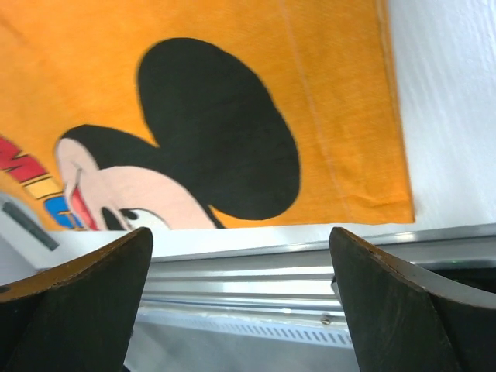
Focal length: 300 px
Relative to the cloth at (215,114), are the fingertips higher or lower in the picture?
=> The fingertips are lower in the picture.
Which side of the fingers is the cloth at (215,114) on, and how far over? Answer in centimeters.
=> Best guess: 2.0 cm to the left.
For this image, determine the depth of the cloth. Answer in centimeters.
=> About 23.2 cm from the camera.
